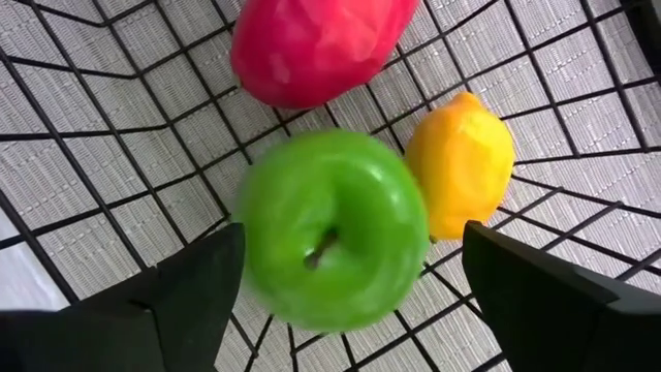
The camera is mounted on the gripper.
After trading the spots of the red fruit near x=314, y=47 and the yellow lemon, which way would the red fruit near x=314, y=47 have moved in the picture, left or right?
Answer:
right
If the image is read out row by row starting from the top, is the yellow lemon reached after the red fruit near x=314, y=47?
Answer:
yes
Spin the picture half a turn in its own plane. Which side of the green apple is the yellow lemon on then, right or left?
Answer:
left
